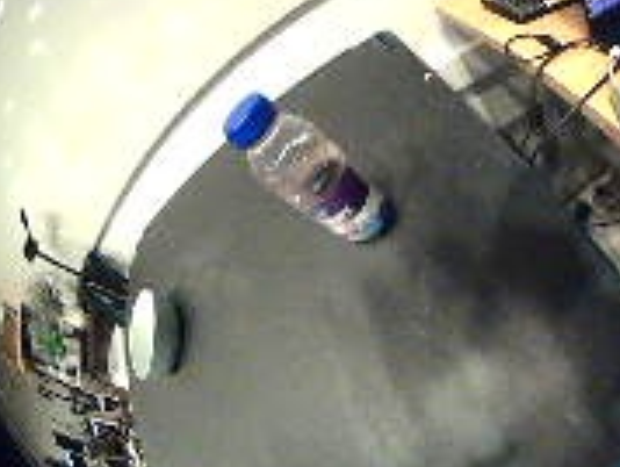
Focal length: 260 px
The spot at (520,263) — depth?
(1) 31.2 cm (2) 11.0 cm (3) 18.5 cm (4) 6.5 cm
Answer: 3
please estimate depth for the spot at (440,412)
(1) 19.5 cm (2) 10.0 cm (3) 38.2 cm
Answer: 1
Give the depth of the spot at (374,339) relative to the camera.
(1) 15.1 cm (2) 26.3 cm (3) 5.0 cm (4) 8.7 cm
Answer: 2
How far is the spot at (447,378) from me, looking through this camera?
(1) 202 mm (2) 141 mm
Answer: 1
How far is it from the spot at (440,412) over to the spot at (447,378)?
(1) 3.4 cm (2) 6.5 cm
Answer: 1
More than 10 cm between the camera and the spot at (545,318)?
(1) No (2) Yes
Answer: 2
